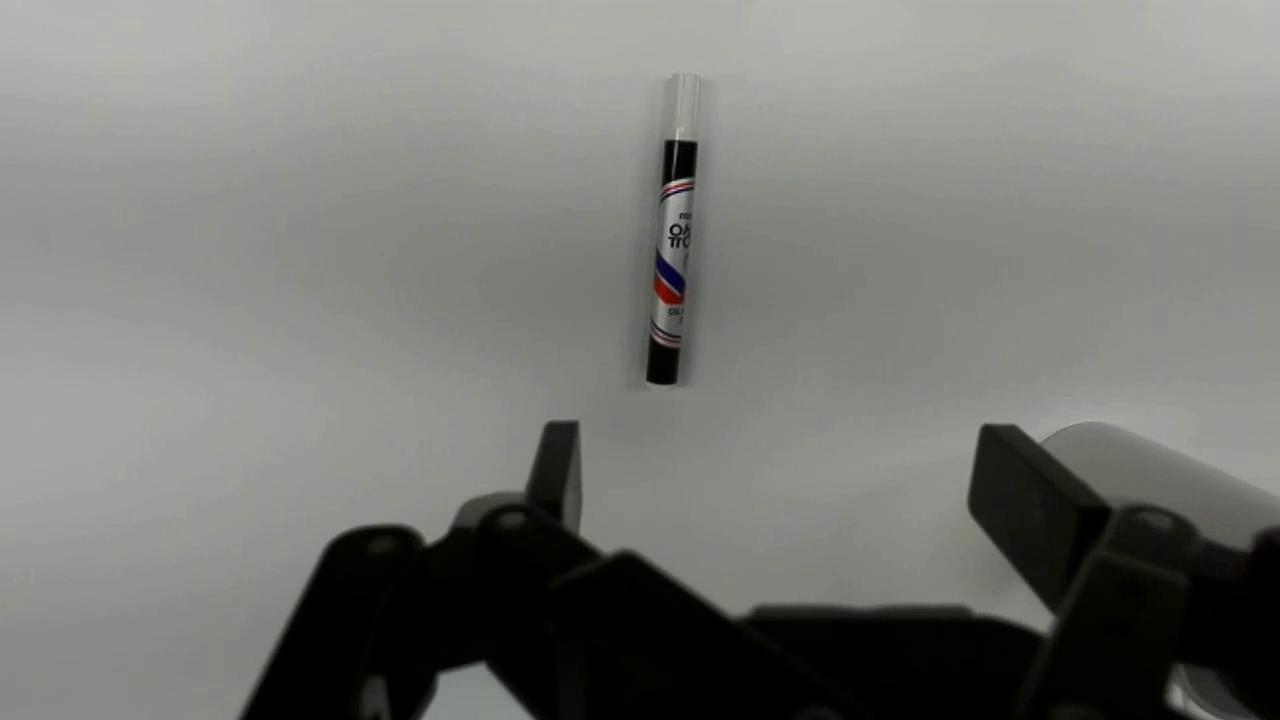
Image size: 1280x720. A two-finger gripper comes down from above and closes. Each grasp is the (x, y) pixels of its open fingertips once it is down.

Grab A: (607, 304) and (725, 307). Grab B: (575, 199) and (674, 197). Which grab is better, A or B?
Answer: A

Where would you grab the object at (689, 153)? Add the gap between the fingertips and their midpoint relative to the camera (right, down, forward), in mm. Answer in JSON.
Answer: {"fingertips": [[635, 232], [710, 237]], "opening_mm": 36, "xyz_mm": [13, -61, 348]}

